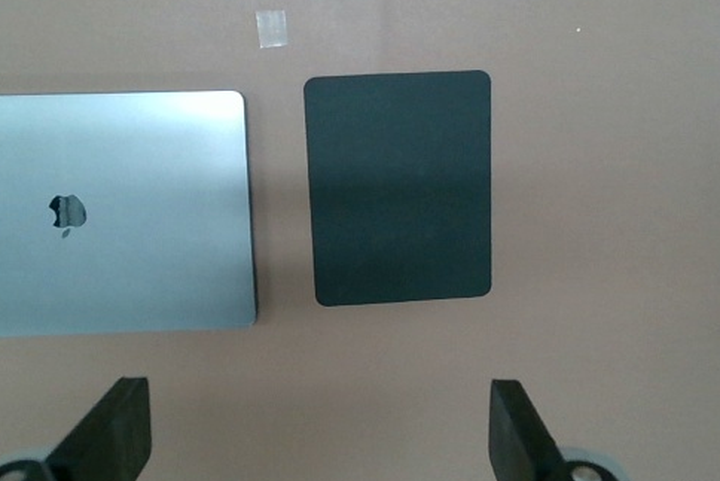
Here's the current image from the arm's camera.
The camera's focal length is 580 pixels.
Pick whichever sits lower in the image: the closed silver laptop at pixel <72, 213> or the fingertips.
The fingertips

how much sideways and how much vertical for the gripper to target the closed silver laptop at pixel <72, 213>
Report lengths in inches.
9.2 inches left; 0.0 inches up

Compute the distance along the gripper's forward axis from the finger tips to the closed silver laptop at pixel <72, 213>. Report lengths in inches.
Roughly 12.9 inches

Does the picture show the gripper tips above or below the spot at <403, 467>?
Above

